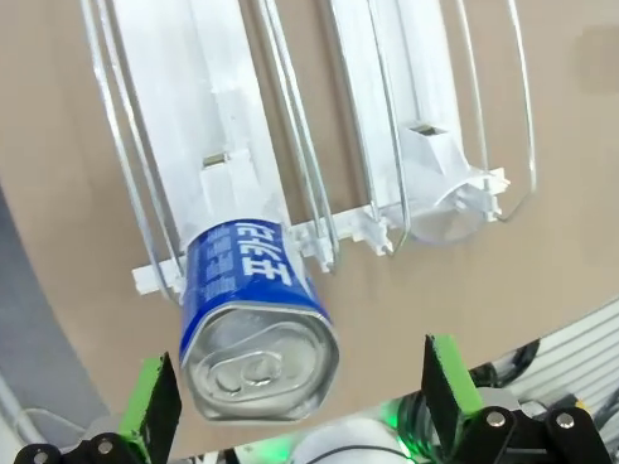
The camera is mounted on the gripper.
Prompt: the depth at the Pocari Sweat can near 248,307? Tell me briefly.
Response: 12.9 cm from the camera.

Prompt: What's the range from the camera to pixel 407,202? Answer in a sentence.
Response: It's roughly 26.2 cm from the lens.

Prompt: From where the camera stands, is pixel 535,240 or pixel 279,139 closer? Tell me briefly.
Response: Pixel 279,139.

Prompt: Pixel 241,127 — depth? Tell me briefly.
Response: Looks like 24.4 cm.

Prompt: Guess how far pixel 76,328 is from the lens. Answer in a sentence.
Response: I'd estimate 26.9 cm.

